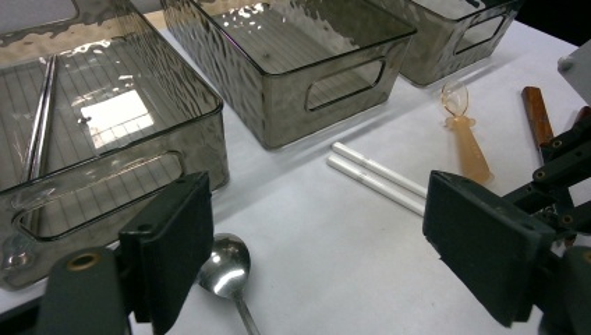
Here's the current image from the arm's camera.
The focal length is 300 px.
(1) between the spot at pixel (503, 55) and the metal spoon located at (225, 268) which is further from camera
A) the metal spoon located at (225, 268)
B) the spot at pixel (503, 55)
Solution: B) the spot at pixel (503, 55)
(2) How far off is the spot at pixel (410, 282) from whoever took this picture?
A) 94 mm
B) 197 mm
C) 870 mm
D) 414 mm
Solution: B) 197 mm
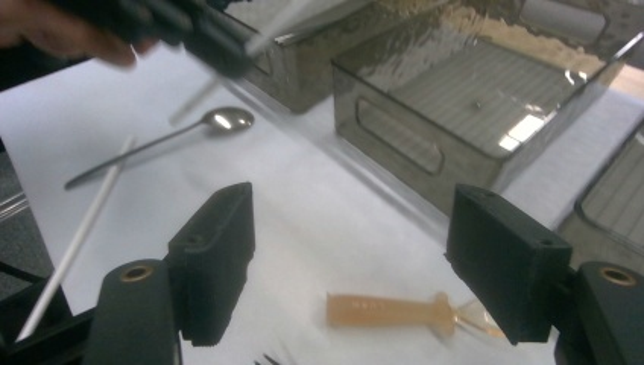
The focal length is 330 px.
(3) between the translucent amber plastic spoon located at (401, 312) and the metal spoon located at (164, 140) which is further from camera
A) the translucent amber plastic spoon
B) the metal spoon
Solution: B) the metal spoon
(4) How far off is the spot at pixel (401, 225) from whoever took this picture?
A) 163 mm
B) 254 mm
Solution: B) 254 mm
